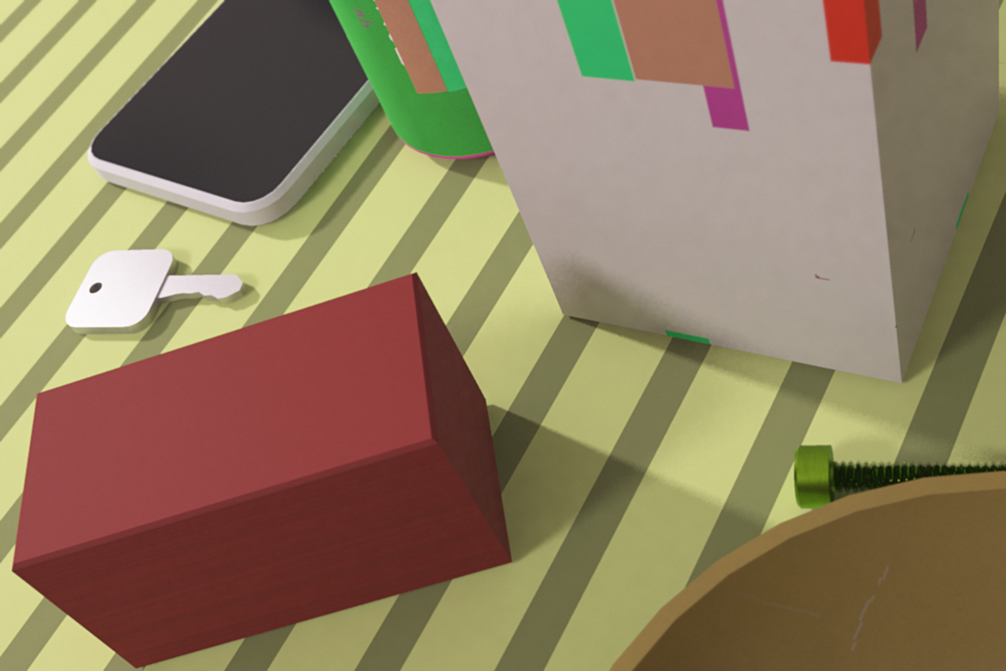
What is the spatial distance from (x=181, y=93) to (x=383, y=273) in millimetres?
101

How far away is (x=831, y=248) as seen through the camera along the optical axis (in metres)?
0.21

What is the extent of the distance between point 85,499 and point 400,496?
5.6 centimetres

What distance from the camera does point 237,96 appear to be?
1.132ft

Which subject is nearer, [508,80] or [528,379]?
[508,80]

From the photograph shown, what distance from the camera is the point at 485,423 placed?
9.98 inches

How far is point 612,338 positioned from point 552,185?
4.4cm

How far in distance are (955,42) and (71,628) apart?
208 mm

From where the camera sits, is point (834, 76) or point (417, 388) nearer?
point (834, 76)

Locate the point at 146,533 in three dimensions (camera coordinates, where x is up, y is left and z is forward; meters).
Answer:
(-0.034, 0.061, 0.213)

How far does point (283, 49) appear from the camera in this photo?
352 mm

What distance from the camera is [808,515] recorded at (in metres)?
0.19

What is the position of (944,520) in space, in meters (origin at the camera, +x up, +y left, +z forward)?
(-0.028, -0.067, 0.190)

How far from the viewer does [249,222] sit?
31.9 cm

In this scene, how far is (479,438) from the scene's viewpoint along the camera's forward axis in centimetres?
24.3

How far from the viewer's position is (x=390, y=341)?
22.1 centimetres

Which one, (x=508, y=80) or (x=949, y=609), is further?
(x=508, y=80)

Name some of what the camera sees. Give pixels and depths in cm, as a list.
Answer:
- bolt (835,477): 21.9 cm
